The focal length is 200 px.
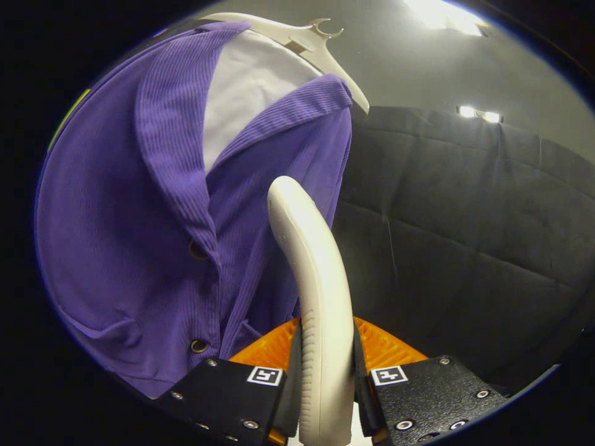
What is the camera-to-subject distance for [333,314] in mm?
101

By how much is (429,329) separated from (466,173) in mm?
557

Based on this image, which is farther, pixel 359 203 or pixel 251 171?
pixel 359 203

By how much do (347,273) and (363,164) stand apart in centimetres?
46.8

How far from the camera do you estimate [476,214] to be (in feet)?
1.338

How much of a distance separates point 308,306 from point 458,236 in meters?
0.547

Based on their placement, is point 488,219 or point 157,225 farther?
point 488,219

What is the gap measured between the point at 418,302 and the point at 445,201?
35.8 centimetres

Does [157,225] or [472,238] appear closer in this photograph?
[157,225]

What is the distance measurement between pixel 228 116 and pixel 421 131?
755 millimetres

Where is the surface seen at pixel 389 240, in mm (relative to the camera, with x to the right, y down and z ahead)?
(283, 59, 579)

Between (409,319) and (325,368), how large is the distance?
21.42 inches

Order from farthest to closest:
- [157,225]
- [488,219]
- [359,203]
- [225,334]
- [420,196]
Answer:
[359,203], [420,196], [488,219], [225,334], [157,225]

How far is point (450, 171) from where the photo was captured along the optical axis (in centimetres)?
49.1

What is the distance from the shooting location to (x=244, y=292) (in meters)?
0.153

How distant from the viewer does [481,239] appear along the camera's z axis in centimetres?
38.2

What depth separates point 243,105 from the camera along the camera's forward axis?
0.429 ft

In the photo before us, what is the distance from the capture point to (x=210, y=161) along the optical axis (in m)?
0.130

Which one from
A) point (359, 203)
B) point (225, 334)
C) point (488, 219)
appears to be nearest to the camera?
point (225, 334)

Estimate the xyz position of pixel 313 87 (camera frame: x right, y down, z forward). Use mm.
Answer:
(8, -141, 144)

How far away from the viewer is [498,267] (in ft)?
1.068

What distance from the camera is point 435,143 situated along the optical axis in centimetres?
54.4

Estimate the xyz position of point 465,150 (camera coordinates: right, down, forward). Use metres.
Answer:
(0.542, -0.294, 0.462)
